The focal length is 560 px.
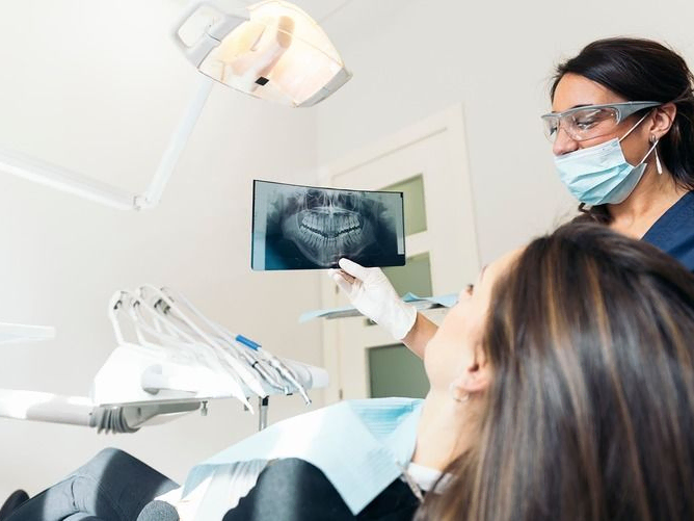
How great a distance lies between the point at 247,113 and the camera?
2.51 meters

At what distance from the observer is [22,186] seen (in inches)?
69.1

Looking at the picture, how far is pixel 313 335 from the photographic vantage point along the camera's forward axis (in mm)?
2527

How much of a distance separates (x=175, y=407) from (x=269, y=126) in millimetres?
1555

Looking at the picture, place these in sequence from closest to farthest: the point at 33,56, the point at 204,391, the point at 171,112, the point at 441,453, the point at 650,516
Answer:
1. the point at 650,516
2. the point at 441,453
3. the point at 204,391
4. the point at 33,56
5. the point at 171,112

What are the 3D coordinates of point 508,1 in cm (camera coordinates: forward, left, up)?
(213, -61, 98)

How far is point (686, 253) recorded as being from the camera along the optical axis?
102cm

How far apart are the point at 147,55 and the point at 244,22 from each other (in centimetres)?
149

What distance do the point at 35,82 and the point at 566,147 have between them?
66.0 inches

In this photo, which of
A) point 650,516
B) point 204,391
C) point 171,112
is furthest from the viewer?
point 171,112

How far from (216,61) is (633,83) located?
0.81m

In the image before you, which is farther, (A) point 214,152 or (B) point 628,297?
(A) point 214,152

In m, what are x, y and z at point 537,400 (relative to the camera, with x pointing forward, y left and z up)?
(0.57, -0.19, -0.14)

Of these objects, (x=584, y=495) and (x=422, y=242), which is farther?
(x=422, y=242)

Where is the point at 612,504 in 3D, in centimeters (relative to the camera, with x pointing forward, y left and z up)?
(55, -26, -24)

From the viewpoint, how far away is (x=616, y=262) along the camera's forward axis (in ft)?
2.02

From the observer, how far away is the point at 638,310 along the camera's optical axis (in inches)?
22.8

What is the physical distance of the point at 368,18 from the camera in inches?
102

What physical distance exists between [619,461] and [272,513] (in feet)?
1.30

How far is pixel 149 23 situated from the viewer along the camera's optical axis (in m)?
2.27

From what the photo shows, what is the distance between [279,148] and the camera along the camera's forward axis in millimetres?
2618

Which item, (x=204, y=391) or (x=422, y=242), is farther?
(x=422, y=242)

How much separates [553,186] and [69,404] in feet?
5.05
